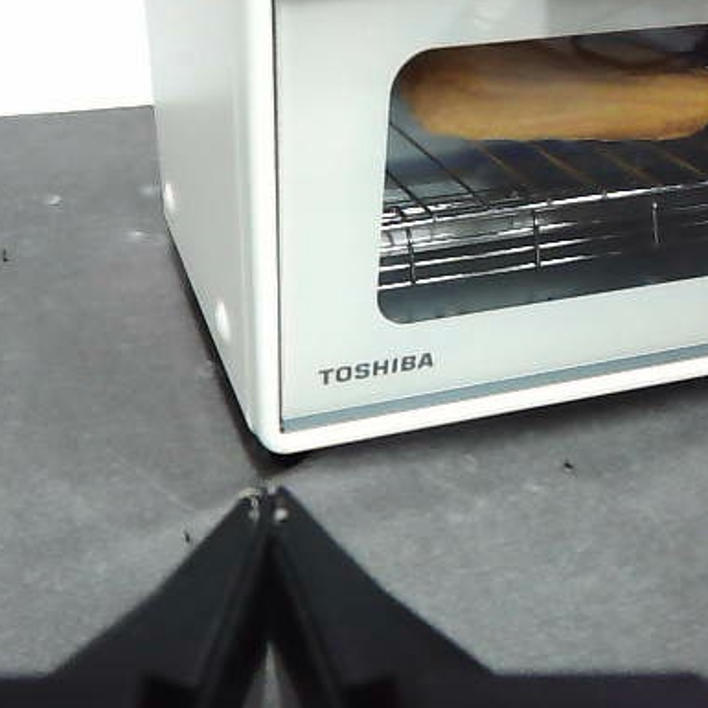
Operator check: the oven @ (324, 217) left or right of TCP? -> right
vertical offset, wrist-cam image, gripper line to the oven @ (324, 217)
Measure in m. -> 0.021 m up
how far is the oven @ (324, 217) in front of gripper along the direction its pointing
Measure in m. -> approx. 0.135 m
